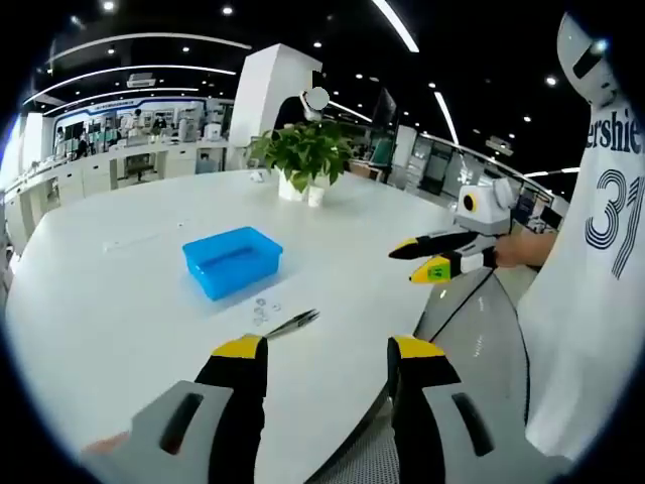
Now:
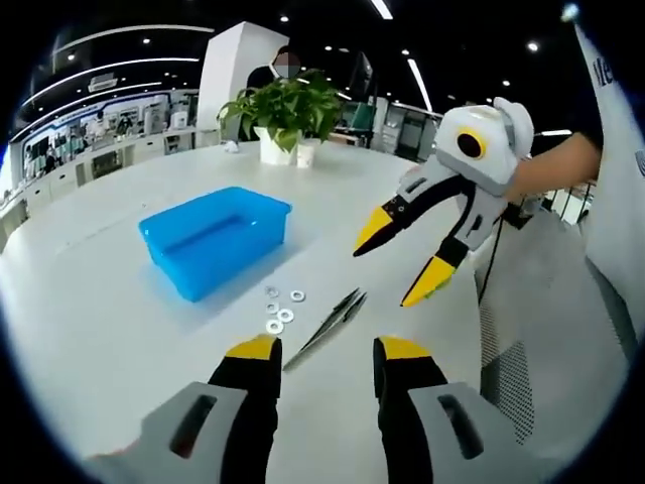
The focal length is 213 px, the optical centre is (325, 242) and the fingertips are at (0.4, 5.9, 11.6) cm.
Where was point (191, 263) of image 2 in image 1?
[216, 276]
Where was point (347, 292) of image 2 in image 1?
[308, 310]
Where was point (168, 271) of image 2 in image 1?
[200, 280]
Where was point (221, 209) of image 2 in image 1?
[238, 242]
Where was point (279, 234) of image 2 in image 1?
[274, 266]
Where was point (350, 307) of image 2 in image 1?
[304, 319]
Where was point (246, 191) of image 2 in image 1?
[256, 231]
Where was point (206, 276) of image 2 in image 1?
[225, 285]
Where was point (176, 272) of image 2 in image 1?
[206, 281]
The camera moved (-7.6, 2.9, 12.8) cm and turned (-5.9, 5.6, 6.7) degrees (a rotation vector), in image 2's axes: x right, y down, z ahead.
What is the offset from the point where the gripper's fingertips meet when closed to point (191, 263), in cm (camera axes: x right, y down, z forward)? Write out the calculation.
In image 1: (216, 276)
Lens distortion: too large to triangulate
Depth ≈ 15.4 cm
Right of the camera ≈ -11.3 cm
Down from the camera ≈ 1.8 cm
From the fingertips = (right, down, depth) − fingertips = (-11.3, 1.8, 15.4) − (0.4, 5.9, 11.6) = (-11.7, -4.1, 3.8) cm
If I closed now, would that point be between the fingertips? no
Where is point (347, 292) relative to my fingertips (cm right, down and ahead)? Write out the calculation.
In image 1: (308, 310)
Lens distortion: small
With the camera's turn undone = (308, 310) rotated by (5.9, -5.6, -6.7) degrees = (294, 290)
Parallax in x = 294 − 347 = -53 px
Pixels from centre = 294 − 325 = -31 px
Depth = (focal length × move right − pixels from centre × move ahead) ÷ parallax = (213 × (-7.6) − (-31) × 12.8) ÷ (-53) = (-1618.8 − (-396.8)) ÷ (-53) = -1222 ÷ (-53) = 23.1 cm
Right of the camera ≈ 2.4 cm
Down from the camera ≈ 5.6 cm
From the fingertips = (right, down, depth) − fingertips = (2.4, 5.6, 23.1) − (0.4, 5.9, 11.6) = (2.0, -0.3, 11.5) cm
If I closed now, would that point be between the fingertips? no
